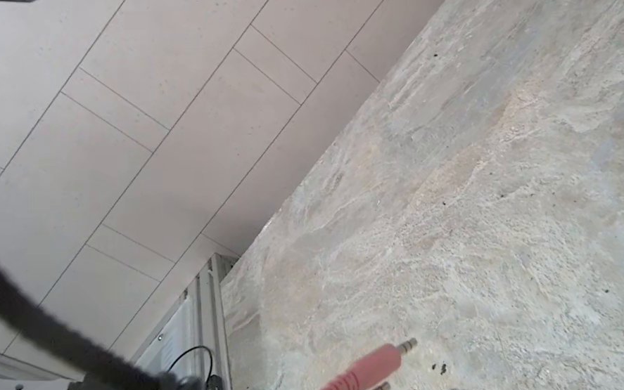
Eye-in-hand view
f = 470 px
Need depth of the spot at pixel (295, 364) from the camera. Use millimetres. About 475 millimeters from the camera.
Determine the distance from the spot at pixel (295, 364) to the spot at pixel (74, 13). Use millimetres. Roughly 455 millimeters.
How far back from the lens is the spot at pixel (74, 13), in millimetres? Somewhere near 569 millimeters.
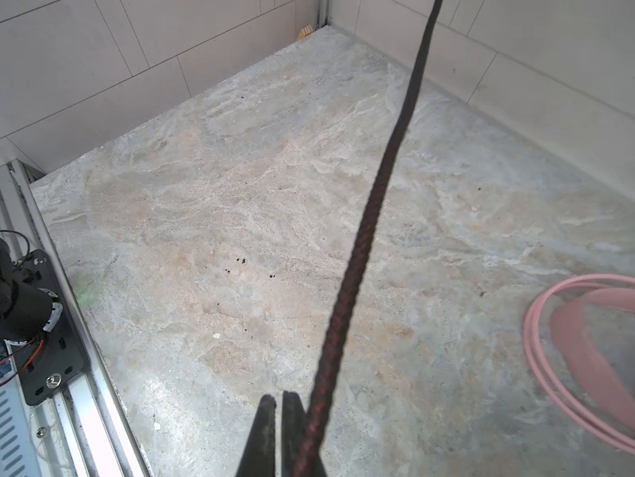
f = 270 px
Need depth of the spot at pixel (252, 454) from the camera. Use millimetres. About 62 millimeters from the camera.
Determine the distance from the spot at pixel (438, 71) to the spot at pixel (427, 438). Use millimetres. Roughly 609 millimeters.
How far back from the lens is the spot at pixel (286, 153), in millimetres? Somewhere near 476 millimeters.
